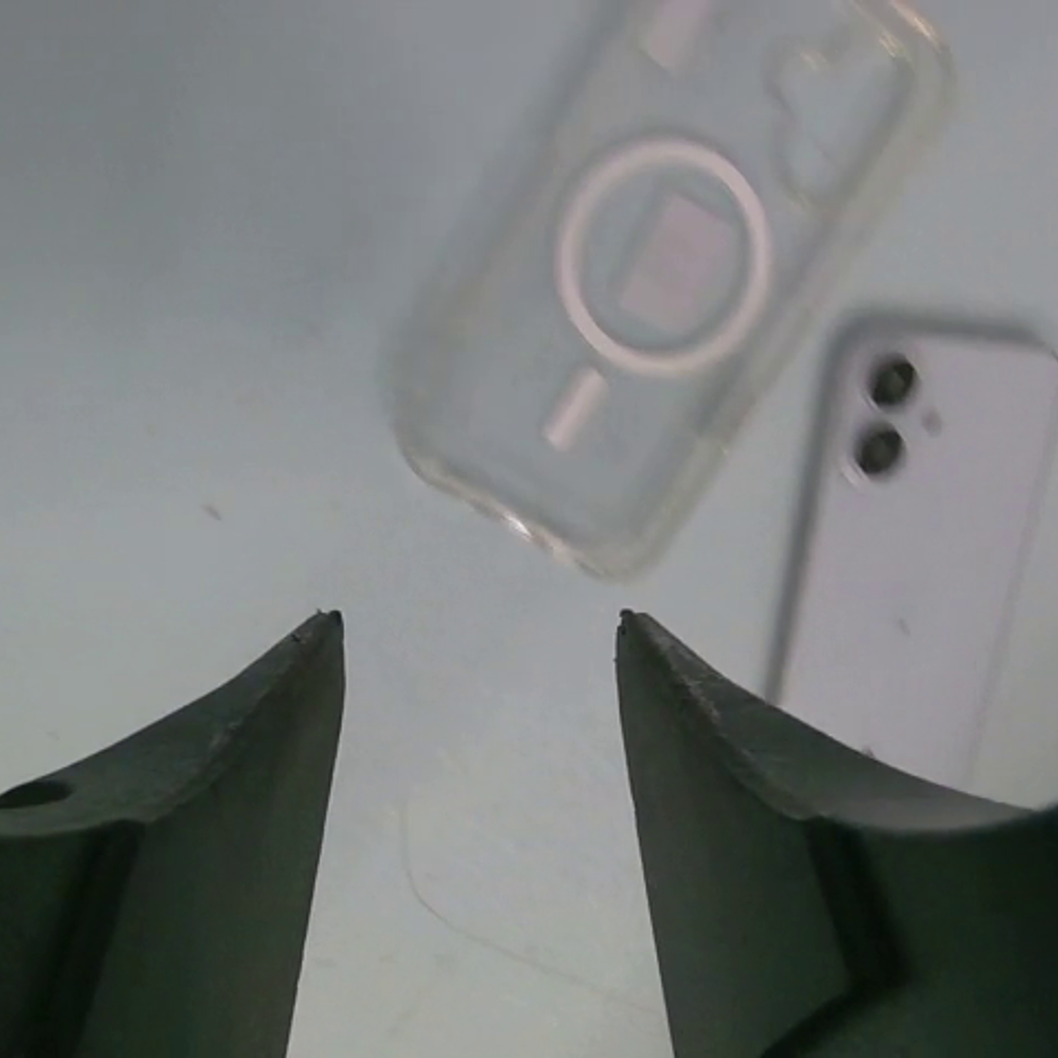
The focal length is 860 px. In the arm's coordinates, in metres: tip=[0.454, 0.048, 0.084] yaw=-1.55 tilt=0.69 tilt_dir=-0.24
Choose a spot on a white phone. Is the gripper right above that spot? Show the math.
White phone: at (940, 413)
Where the gripper would land: (421, 543)
Gap right in the image ≈ 0.141 m
Gap up in the image ≈ 0.030 m
Image right, in the arm's axes = (cos(yaw), sin(yaw)) = (cos(-1.55), sin(-1.55)) = (0.021, -1.000)
Image up, in the arm's axes = (-sin(yaw), cos(yaw)) = (1.000, 0.021)
Move = gap right × image right + gap up × image up = 0.141 × (0.021, -1.000) + 0.030 × (1.000, 0.021) = (0.033, -0.140) m
New position = tip + move = (0.454, 0.048) + (0.033, -0.140) = (0.487, -0.092) m
Distance to move = √(0.033² + (-0.140)²) = 0.144 m
Lined up (within 0.02 m)? 0.144 ≥ 0.02, so no
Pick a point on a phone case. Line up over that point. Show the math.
Phone case: at (627, 285)
Where the gripper would land: (421, 543)
Gap right in the image ≈ 0.051 m
Gap up in the image ≈ 0.062 m
Image right, in the arm's axes = (cos(yaw), sin(yaw)) = (cos(-1.55), sin(-1.55)) = (0.021, -1.000)
Image up, in the arm's axes = (-sin(yaw), cos(yaw)) = (1.000, 0.021)
Move = gap right × image right + gap up × image up = 0.051 × (0.021, -1.000) + 0.062 × (1.000, 0.021) = (0.063, -0.050) m
New position = tip + move = (0.454, 0.048) + (0.063, -0.050) = (0.517, -0.002) m
Distance to move = √(0.063² + (-0.050)²) = 0.080 m
Lined up before moving (within 0.02 m)? 0.080 ≥ 0.02, so no
